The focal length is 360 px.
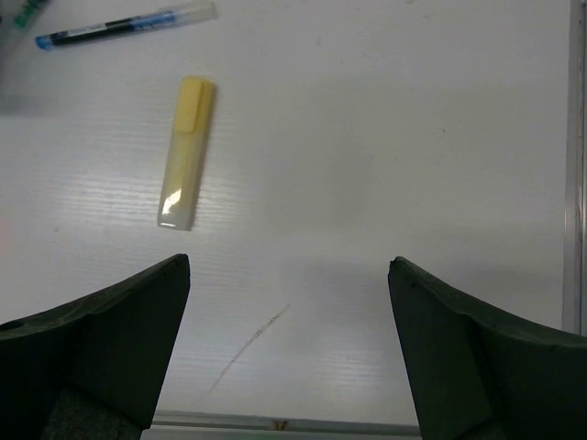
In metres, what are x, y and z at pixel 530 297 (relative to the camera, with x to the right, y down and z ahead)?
(0.176, 0.062, 0.274)

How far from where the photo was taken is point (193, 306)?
0.280 meters

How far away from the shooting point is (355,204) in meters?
0.279

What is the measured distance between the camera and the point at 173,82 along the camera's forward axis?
285mm

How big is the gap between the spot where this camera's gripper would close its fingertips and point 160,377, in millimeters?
61

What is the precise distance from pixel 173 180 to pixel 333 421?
22.2 cm

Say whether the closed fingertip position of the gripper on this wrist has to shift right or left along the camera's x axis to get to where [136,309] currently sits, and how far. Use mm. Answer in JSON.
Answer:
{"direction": "left", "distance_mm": 42}

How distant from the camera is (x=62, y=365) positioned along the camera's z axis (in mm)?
72

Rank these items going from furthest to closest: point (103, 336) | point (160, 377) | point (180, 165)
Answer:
point (180, 165)
point (160, 377)
point (103, 336)

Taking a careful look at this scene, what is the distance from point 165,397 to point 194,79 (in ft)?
0.808

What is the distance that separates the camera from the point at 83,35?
0.923ft

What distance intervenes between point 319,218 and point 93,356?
20.9cm

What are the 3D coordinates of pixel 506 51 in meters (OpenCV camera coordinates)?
(0.161, -0.130, 0.280)

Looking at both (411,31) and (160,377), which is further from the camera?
(411,31)

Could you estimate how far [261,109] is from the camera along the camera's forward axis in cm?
28.2

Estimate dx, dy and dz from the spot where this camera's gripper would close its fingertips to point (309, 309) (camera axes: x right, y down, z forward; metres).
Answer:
(0.012, 0.052, 0.128)

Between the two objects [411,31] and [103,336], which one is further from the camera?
[411,31]

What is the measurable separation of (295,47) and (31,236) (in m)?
0.258

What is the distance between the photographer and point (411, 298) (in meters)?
0.117

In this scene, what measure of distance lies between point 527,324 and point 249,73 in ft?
0.861

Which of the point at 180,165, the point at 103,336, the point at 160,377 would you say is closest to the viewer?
the point at 103,336

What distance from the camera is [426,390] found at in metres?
0.103

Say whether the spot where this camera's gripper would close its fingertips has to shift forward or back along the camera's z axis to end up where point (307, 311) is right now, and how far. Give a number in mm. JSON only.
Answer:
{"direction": "forward", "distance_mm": 128}

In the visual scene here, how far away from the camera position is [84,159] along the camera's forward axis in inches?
11.20

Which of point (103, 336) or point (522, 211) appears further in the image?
point (522, 211)

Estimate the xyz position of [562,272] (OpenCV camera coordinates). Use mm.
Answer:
(201, 43, 274)

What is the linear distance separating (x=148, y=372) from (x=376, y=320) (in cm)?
19.9
